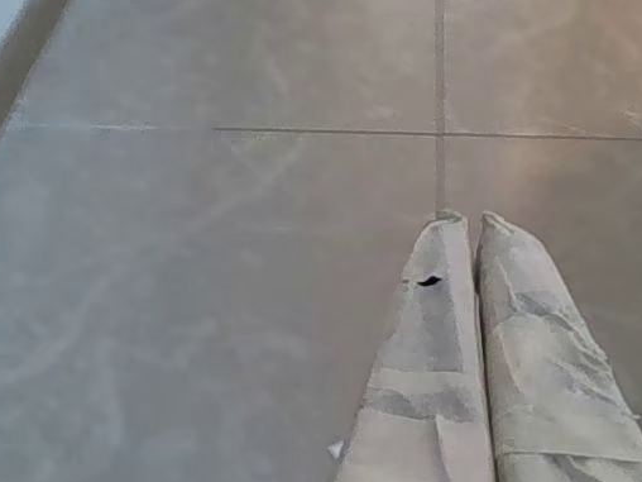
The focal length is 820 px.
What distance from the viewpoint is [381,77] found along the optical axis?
1.233m

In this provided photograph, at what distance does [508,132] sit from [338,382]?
1.536 ft

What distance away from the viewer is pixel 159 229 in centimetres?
103.9

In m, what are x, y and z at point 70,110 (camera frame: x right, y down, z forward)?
(-0.353, -0.182, 1.208)

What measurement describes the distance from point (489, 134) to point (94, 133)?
0.546 meters

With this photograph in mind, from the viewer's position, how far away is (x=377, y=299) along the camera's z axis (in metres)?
0.941

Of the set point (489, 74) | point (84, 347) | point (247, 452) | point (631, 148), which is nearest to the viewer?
point (247, 452)

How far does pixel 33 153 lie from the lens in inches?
45.17

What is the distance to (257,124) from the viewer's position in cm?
117.2

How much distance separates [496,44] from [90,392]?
799 mm

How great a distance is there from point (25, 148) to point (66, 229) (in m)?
0.175

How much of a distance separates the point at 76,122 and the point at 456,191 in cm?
54.4

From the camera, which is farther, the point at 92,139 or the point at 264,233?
the point at 92,139

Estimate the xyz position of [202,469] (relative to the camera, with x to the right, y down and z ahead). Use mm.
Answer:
(-115, 225, 805)

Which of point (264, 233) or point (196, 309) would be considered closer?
point (196, 309)

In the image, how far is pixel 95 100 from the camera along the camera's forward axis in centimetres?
122.6

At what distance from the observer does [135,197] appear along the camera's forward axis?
1.077m

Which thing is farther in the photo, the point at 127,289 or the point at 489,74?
the point at 489,74

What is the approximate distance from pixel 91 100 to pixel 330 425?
25.52 inches

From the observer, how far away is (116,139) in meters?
1.159

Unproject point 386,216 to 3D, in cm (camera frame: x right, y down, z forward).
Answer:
(8.3, -2.9, 103.4)

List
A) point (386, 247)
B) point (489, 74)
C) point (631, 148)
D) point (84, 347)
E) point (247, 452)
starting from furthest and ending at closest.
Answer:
point (489, 74) → point (631, 148) → point (386, 247) → point (84, 347) → point (247, 452)

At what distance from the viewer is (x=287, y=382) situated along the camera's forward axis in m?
0.872
